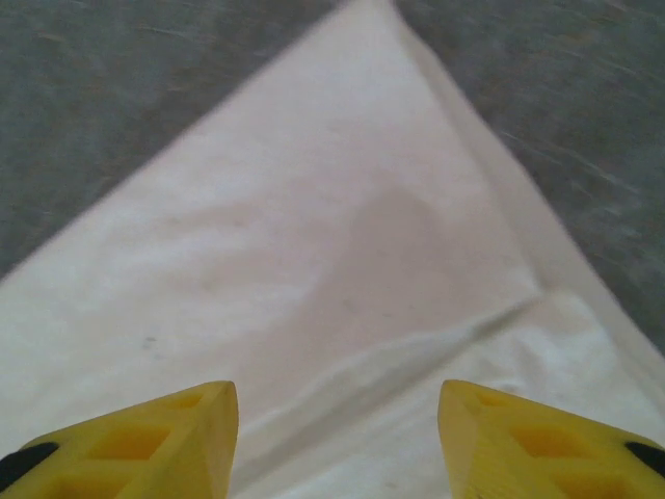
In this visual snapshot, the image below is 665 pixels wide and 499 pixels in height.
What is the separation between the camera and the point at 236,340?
16.1 centimetres

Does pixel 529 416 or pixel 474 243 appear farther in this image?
pixel 474 243

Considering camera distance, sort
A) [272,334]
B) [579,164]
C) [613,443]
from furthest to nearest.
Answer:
[272,334] → [579,164] → [613,443]

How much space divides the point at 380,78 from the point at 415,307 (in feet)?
0.277

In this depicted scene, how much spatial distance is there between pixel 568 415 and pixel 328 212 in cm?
10.2

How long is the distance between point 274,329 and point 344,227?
0.158ft

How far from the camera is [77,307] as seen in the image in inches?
6.89

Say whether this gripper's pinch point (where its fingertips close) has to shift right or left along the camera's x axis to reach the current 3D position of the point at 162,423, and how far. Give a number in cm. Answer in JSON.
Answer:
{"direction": "left", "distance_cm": 3.1}

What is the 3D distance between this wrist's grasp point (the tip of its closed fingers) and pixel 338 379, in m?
0.062

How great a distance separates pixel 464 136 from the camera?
0.469ft

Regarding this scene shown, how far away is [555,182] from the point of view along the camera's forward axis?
5.43 inches

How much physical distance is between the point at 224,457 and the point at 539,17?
0.534ft

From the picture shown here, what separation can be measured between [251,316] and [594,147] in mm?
137

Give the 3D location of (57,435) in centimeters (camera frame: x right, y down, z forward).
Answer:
(-4.6, 3.1, 6.7)

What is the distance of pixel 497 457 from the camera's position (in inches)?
2.45

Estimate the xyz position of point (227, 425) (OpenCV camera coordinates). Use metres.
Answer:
(-0.023, 0.038, 0.087)

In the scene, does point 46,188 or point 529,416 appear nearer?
point 529,416

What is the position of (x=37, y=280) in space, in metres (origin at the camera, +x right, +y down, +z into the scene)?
(-0.133, 0.015, 0.178)

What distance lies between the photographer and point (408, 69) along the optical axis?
146 millimetres

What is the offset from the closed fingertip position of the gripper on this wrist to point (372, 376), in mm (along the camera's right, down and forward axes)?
(13, 13, 58)

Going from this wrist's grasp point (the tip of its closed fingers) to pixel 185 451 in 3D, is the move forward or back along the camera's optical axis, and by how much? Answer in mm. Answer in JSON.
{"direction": "back", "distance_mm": 29}

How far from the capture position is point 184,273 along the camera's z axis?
165 millimetres

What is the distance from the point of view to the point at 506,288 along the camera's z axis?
5.58 inches

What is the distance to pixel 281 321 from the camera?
0.517 feet

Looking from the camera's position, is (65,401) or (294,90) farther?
(65,401)

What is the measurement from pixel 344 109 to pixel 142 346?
4.99 inches

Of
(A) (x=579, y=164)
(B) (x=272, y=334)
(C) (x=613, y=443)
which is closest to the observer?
(C) (x=613, y=443)
